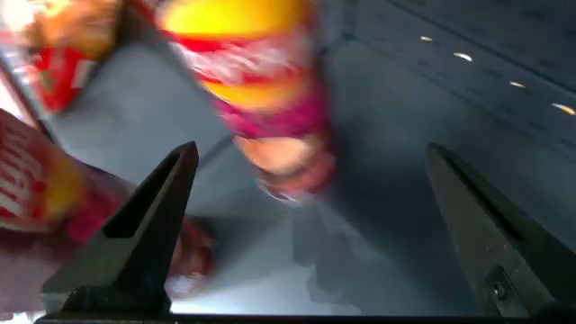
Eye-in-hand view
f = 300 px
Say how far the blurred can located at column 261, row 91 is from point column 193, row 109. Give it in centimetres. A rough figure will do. roughly 18cm
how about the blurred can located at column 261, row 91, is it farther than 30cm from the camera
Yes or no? No.
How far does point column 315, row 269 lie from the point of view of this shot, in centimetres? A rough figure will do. 21cm.
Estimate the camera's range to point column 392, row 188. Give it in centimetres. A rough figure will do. Point column 392, row 188 sits about 23cm away.
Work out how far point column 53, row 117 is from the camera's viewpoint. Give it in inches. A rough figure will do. The depth is 12in.
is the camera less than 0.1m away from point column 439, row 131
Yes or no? No.
